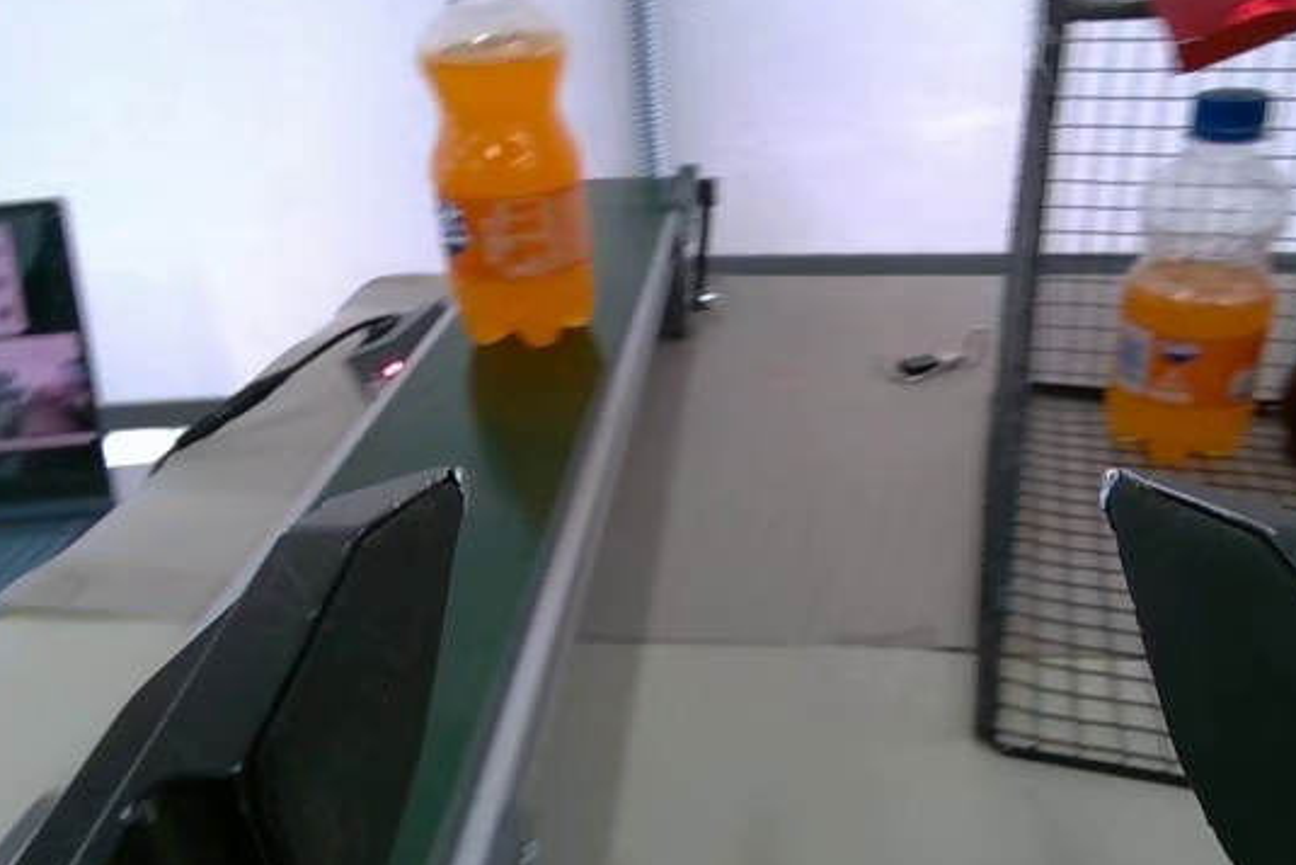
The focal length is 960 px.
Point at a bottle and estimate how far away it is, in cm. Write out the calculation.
Pixel: (505, 139)
Edge pixels: (435, 153), (569, 132)
Size in the image = sqrt((569 - 435)^2 + (153 - 132)^2) = 136 px
True size: about 5.4 cm
Distance from the camera = focal length * true size / size in the image = 960 * 5.4 / 136 = 38.1 cm
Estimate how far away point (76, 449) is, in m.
0.72
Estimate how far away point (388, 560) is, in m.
0.08
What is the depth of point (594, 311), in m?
0.45
